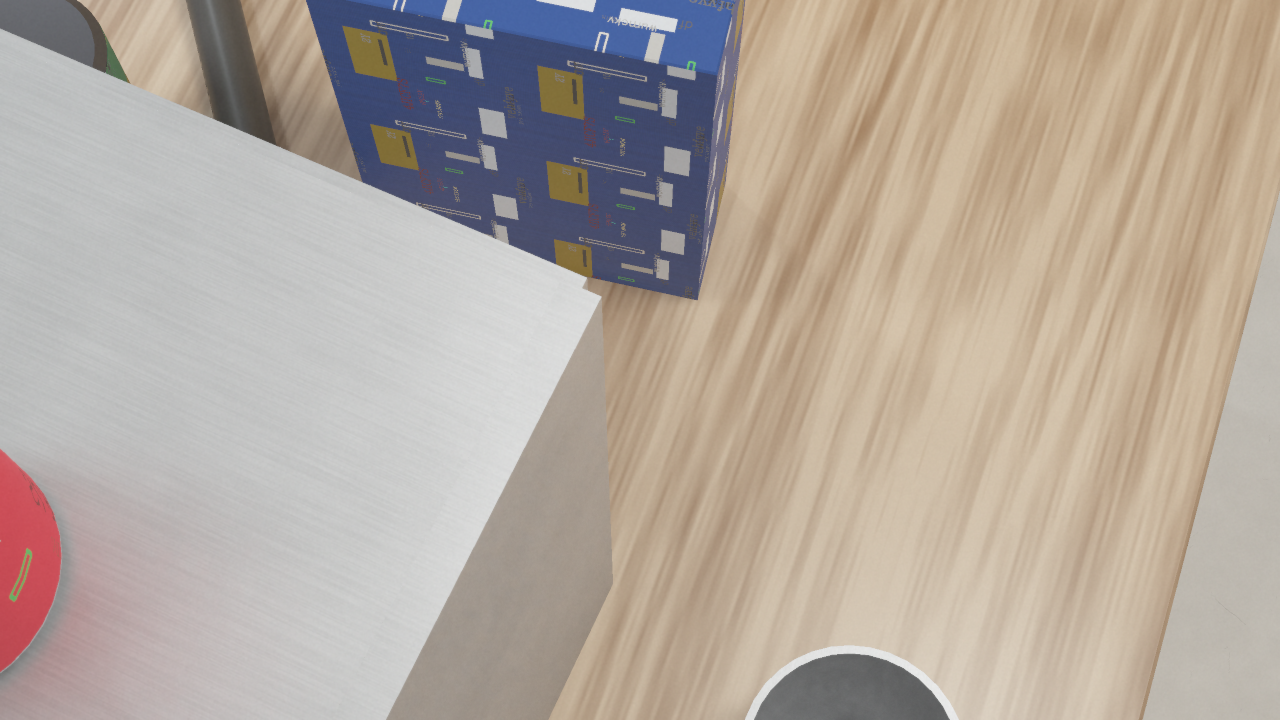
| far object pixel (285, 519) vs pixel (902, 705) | Pixel (902, 705) |
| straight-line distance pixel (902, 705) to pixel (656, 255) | 21.9 cm |
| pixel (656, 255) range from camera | 76.3 cm |
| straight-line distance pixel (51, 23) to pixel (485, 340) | 35.7 cm |
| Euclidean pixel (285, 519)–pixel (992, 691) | 38.9 cm |
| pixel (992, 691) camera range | 73.5 cm |
